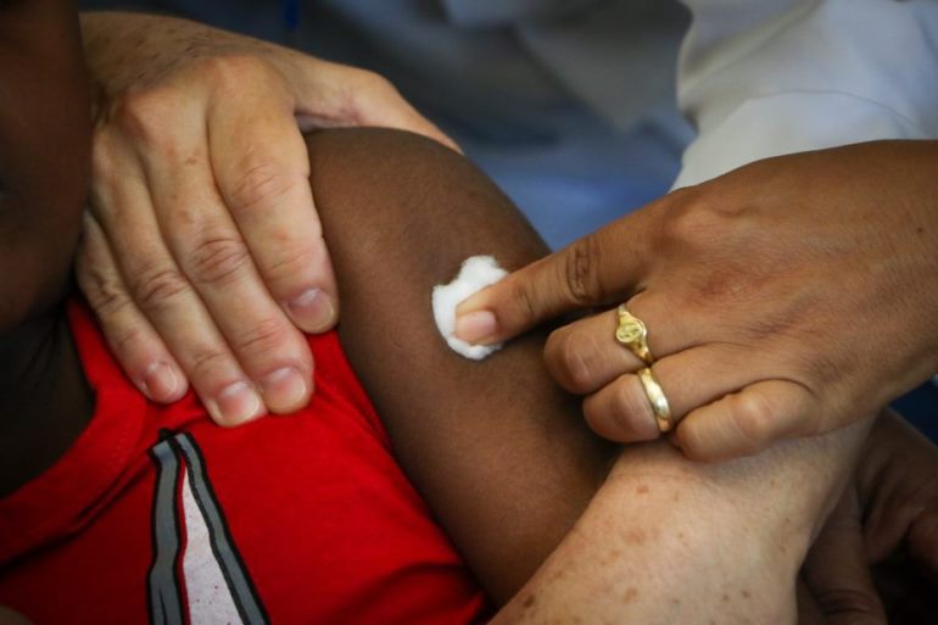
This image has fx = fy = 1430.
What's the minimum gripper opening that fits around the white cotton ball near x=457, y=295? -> 2.4 cm
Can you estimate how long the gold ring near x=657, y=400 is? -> 1.7 cm
